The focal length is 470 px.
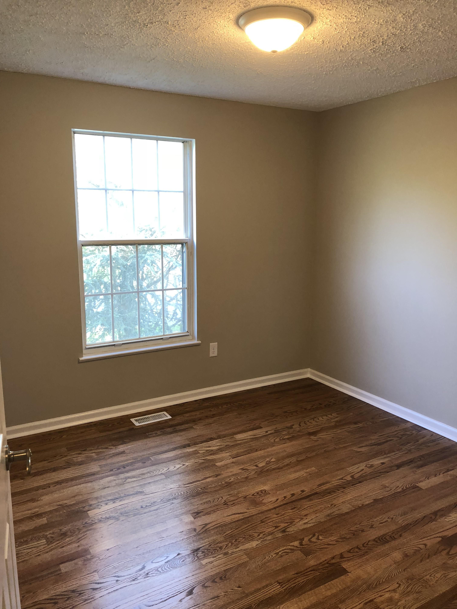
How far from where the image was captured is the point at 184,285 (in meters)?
3.88

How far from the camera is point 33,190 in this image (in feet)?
10.3

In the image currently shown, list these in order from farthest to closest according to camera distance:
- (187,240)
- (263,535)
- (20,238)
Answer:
1. (187,240)
2. (20,238)
3. (263,535)

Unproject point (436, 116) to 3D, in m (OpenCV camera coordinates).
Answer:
(1.40, -1.27, 3.20)

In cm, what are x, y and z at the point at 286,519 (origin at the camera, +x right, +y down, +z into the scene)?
(30, 110, 242)

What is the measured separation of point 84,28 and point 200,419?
2612 millimetres

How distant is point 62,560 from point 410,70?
328 centimetres

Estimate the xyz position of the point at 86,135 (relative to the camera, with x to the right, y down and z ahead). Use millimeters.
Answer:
(-1002, -1191, 3344)

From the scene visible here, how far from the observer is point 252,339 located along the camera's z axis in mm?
4211

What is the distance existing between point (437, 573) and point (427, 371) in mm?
1642

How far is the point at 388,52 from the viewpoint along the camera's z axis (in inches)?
102

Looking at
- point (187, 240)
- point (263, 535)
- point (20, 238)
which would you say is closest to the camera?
point (263, 535)

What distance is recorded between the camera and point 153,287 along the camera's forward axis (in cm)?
374

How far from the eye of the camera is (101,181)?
344 cm

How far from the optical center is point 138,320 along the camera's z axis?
146 inches

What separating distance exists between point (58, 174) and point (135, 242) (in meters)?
0.71

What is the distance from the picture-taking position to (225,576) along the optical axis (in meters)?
2.04

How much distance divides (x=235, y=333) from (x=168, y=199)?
4.15 feet

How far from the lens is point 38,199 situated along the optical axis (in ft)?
10.4

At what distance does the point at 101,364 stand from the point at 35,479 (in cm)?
98

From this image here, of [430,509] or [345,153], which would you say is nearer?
[430,509]

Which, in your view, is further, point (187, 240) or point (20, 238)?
point (187, 240)

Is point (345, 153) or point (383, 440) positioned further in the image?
point (345, 153)
